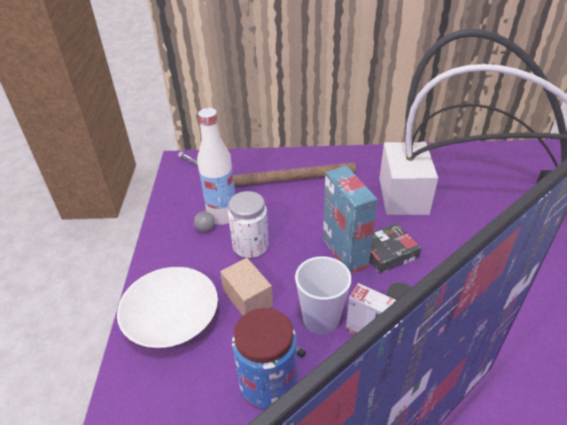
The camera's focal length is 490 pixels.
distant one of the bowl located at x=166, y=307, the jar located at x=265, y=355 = the bowl
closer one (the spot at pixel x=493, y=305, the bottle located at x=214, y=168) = the spot at pixel x=493, y=305
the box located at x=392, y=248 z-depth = 857 millimeters
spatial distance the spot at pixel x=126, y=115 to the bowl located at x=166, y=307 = 2226 millimeters
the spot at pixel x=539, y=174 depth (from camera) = 1009 millimeters
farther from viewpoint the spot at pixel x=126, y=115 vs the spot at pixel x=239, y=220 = the spot at pixel x=126, y=115
